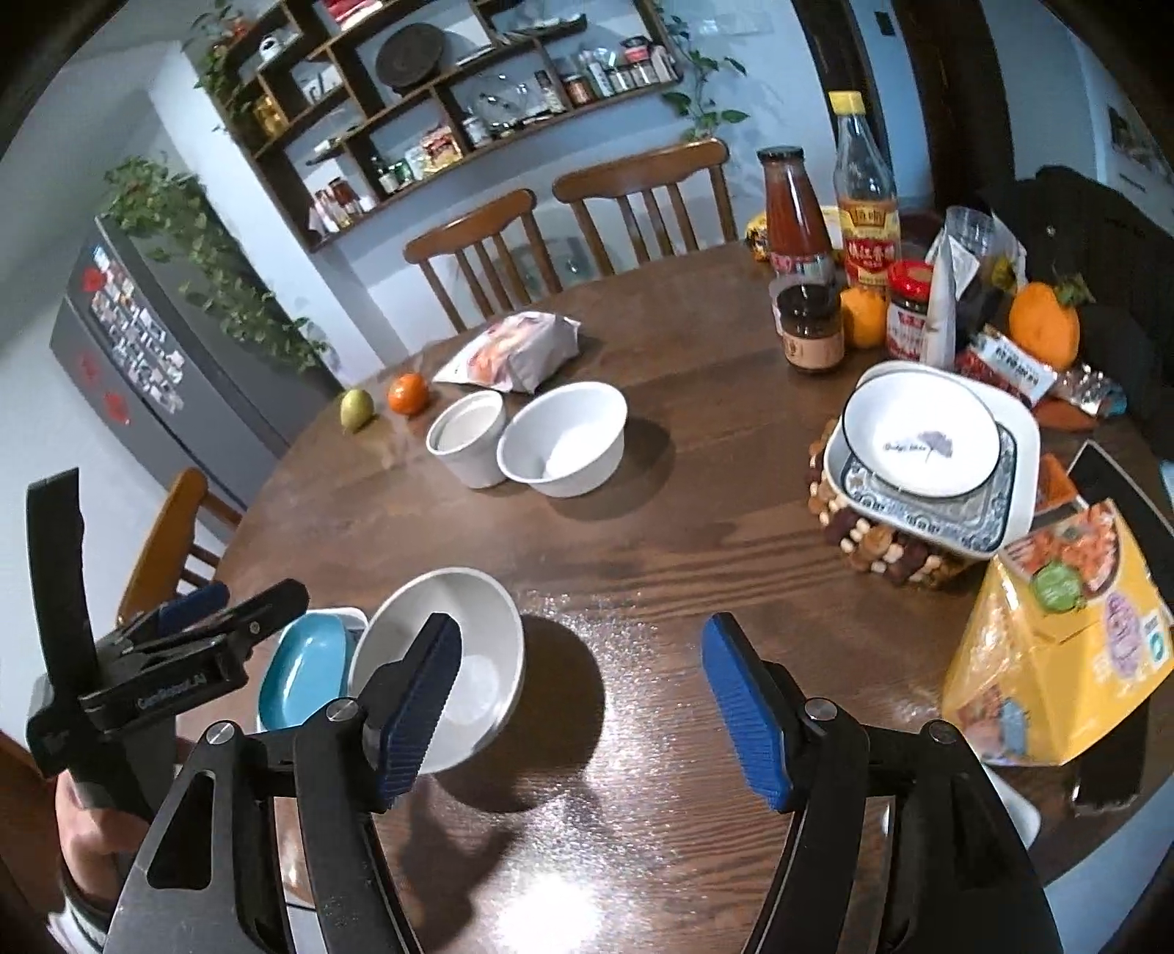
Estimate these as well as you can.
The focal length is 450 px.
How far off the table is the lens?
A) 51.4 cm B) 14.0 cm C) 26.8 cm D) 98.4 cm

C

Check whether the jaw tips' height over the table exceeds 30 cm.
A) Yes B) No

B

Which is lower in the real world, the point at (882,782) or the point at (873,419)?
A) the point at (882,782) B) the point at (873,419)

B

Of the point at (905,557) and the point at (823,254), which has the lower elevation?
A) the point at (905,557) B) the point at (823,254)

A

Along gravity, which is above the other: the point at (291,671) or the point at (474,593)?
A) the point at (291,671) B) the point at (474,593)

B

